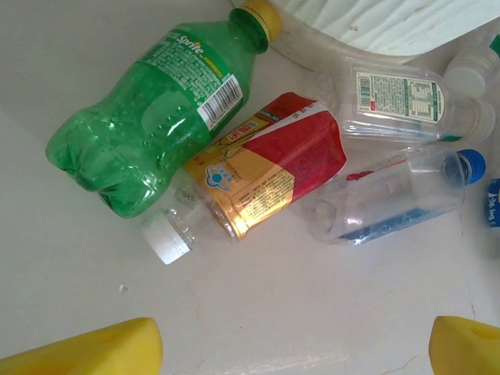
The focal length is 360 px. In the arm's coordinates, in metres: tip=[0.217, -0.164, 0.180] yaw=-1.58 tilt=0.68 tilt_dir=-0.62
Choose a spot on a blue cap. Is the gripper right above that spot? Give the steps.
Blue cap: at (473, 162)
Where the gripper would land: (192, 275)
Gap right in the image: about 0.220 m
Gap up in the image: about 0.085 m
Image right, in the arm's axes = (cos(yaw), sin(yaw)) = (cos(-1.58), sin(-1.58)) = (-0.009, -1.000)
Image up, in the arm's axes = (-sin(yaw), cos(yaw)) = (1.000, -0.009)
Move = gap right * image right + gap up * image up = 0.220 * (-0.009, -1.000) + 0.085 * (1.000, -0.009) = (0.083, -0.221) m
Target = tip + move = (0.217, -0.164) + (0.083, -0.221) = (0.300, -0.385) m
Distance to move = sqrt(0.083^2 + (-0.221)^2) = 0.236 m
Lined up (within 0.02 m)? 0.236 >= 0.02, so no
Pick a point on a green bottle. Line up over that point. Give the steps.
Green bottle: at (123, 146)
Where the gripper would land: (192, 275)
Gap right in the image: about -0.044 m
Gap up in the image: about 0.072 m
Image right, in the arm's axes = (cos(yaw), sin(yaw)) = (cos(-1.58), sin(-1.58)) = (-0.009, -1.000)
Image up, in the arm's axes = (-sin(yaw), cos(yaw)) = (1.000, -0.009)
Move = gap right * image right + gap up * image up = -0.044 * (-0.009, -1.000) + 0.072 * (1.000, -0.009) = (0.072, 0.043) m
Target = tip + move = (0.217, -0.164) + (0.072, 0.043) = (0.289, -0.121) m
Distance to move = sqrt(0.072^2 + 0.043^2) = 0.084 m
Lined up to begin with (within 0.02 m)? 0.084 >= 0.02, so no
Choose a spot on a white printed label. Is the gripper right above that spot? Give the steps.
White printed label: at (396, 96)
Where the gripper would land: (192, 275)
Gap right in the image: about 0.125 m
Gap up in the image: about 0.120 m
Image right, in the arm's axes = (cos(yaw), sin(yaw)) = (cos(-1.58), sin(-1.58)) = (-0.009, -1.000)
Image up, in the arm's axes = (-sin(yaw), cos(yaw)) = (1.000, -0.009)
Move = gap right * image right + gap up * image up = 0.125 * (-0.009, -1.000) + 0.120 * (1.000, -0.009) = (0.119, -0.126) m
Target = tip + move = (0.217, -0.164) + (0.119, -0.126) = (0.336, -0.290) m
Distance to move = sqrt(0.119^2 + (-0.126)^2) = 0.173 m
Lined up (within 0.02 m)? 0.173 >= 0.02, so no
